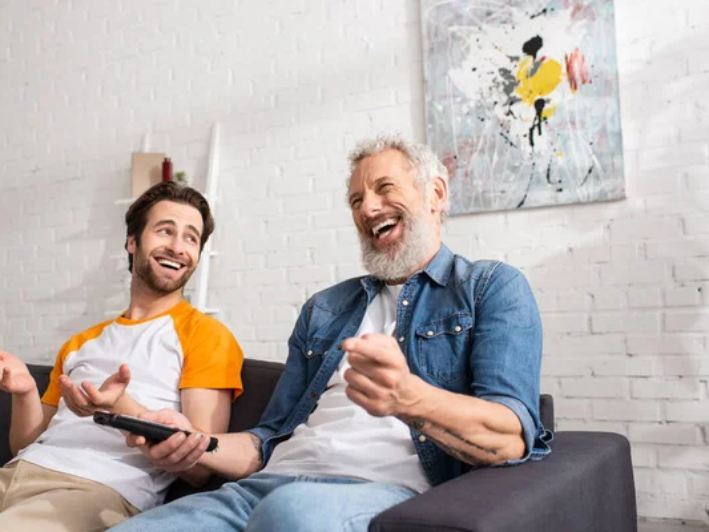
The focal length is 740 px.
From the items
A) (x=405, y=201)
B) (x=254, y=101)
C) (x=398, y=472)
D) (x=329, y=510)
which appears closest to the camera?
(x=329, y=510)

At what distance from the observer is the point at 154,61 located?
3951 mm

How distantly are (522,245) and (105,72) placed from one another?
253 cm

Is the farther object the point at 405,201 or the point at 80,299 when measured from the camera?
the point at 80,299

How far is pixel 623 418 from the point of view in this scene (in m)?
2.80

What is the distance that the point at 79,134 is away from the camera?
13.7ft

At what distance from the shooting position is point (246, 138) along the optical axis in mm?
3670

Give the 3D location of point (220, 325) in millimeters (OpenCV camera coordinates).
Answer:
(-374, 165, 2061)

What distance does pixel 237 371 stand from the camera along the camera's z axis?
1.99m

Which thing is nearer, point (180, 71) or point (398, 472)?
point (398, 472)

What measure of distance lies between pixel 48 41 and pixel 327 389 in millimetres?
3496

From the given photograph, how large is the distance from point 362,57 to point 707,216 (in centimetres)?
161

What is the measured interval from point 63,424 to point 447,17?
7.45 feet

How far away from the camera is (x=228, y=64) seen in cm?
374

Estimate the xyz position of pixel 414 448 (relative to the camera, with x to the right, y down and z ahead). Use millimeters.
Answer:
(120, 368, 1495)

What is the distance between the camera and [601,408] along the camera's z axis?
284 cm

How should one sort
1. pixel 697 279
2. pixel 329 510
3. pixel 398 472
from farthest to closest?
pixel 697 279
pixel 398 472
pixel 329 510

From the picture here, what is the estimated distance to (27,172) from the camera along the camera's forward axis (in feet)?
14.2

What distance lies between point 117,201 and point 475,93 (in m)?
1.90

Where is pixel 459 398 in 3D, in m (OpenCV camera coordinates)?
(0.18, 0.23, 1.30)

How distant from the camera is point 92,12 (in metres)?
4.18

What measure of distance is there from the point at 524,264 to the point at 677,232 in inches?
22.7
